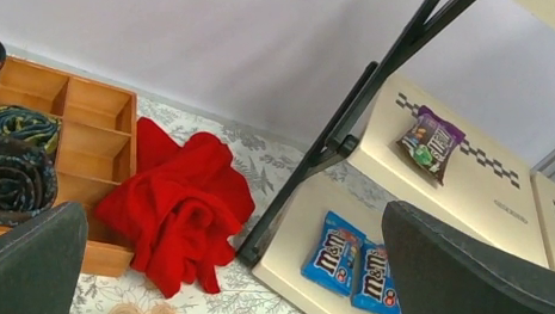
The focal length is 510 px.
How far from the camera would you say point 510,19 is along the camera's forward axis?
0.816 m

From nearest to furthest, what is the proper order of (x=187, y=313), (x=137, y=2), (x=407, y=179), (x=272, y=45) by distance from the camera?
1. (x=407, y=179)
2. (x=187, y=313)
3. (x=137, y=2)
4. (x=272, y=45)

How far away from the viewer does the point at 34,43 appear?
716 millimetres

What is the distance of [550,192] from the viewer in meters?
0.687

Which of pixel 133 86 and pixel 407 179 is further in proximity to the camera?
pixel 133 86

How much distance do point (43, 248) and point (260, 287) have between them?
537 mm

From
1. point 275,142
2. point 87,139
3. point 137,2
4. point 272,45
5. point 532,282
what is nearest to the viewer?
point 532,282

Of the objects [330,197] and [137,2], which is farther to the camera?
[330,197]

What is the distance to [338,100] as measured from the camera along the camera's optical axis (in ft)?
2.833

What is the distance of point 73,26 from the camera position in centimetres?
70.8

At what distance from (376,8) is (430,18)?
246 millimetres

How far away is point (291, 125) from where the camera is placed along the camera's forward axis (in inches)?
34.95

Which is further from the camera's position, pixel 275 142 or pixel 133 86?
pixel 275 142

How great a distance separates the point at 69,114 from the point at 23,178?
178 millimetres

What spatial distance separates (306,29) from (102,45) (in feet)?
0.993

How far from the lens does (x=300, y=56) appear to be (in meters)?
0.796

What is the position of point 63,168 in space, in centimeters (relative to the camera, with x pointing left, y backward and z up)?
(25.4, -59.3, -1.4)

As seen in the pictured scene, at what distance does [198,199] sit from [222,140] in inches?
10.99

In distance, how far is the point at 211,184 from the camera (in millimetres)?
662

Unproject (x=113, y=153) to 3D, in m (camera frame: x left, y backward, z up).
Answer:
(0.207, -0.635, 0.005)

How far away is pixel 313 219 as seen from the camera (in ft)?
2.390

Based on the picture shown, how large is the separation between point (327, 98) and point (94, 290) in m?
0.496

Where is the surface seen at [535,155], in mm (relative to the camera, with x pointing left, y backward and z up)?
(-507, -1043, 3)
